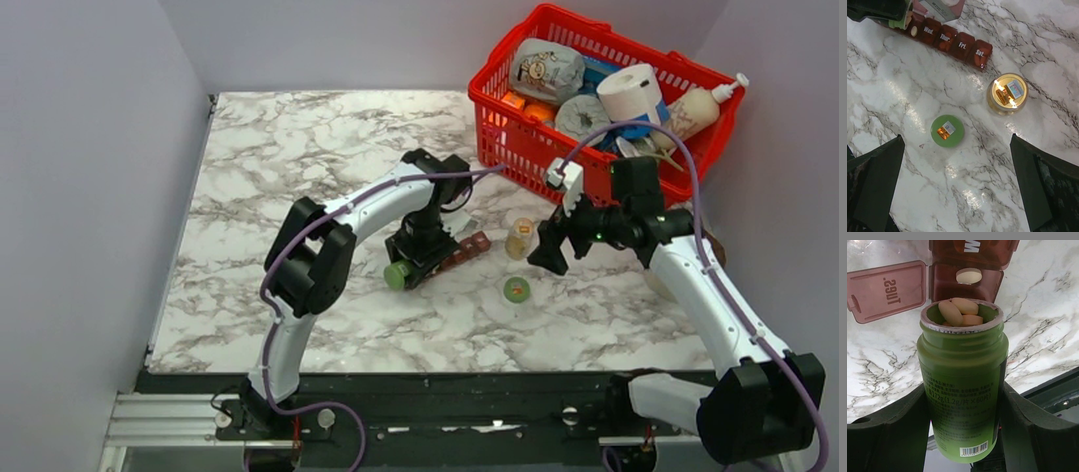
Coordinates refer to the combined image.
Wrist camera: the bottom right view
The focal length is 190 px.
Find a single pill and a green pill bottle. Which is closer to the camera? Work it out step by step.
Single pill: pixel (969, 275), depth: about 11.6 cm
Green pill bottle: pixel (963, 380), depth: about 8.9 cm
Depths: 8.9 < 11.6
Answer: green pill bottle
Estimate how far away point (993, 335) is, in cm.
8.6
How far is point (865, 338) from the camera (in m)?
0.16
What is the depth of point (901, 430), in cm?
7.4
